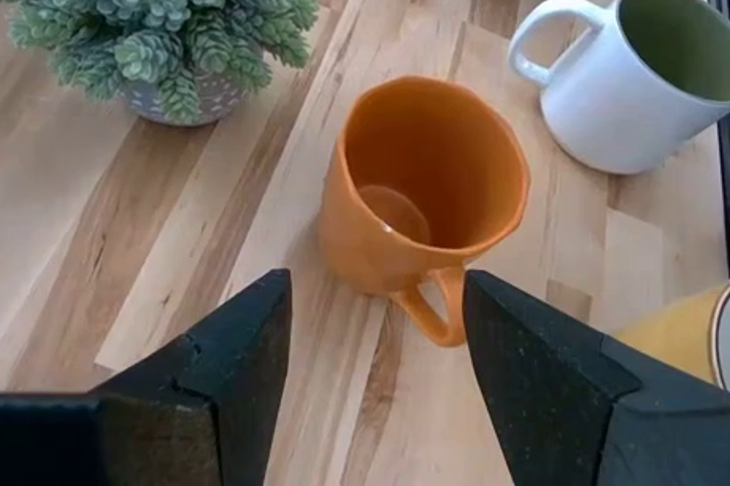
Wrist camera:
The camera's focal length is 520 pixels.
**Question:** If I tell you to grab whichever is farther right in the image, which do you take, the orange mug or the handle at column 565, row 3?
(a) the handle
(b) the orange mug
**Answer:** a

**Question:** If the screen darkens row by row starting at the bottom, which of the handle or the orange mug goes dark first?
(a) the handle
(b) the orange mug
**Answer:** b

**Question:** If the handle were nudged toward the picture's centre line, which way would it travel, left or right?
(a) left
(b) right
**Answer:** a

